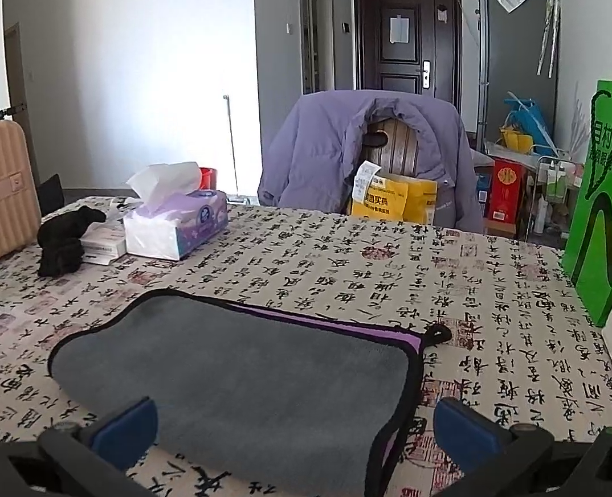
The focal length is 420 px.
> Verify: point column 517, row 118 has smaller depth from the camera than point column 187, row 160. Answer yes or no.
yes
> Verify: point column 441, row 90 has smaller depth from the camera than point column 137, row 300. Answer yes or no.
no
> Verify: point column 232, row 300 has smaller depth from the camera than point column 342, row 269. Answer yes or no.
yes
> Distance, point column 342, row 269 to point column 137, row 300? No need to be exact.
251 millimetres
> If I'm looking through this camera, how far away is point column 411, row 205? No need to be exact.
837 millimetres
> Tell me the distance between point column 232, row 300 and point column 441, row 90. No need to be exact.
4613 millimetres
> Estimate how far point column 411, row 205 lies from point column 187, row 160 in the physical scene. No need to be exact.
2727 millimetres
